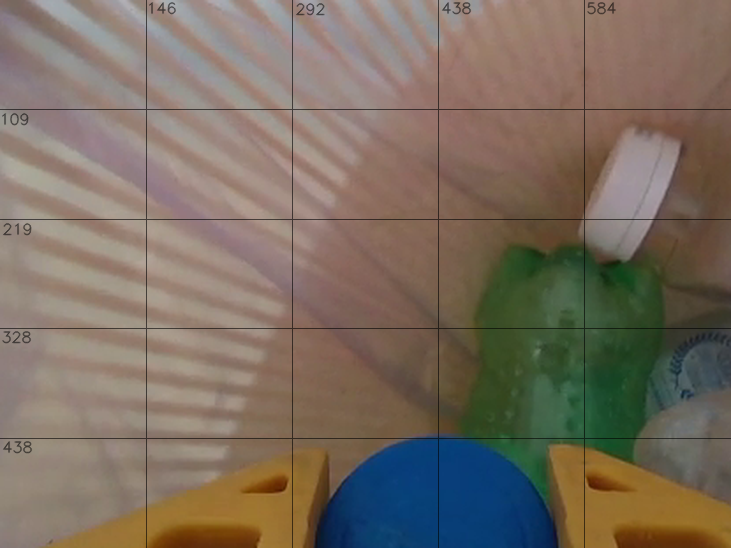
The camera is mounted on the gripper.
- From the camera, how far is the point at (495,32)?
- It's 17.1 cm away.
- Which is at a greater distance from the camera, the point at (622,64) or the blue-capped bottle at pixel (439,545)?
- the point at (622,64)
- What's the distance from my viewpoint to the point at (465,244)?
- Estimated at 20.7 cm.
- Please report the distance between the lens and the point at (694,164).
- 21.0 cm.
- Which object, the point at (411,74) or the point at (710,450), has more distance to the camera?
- The point at (411,74) lies farther out.
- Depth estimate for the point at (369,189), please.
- It's 17.1 cm away.
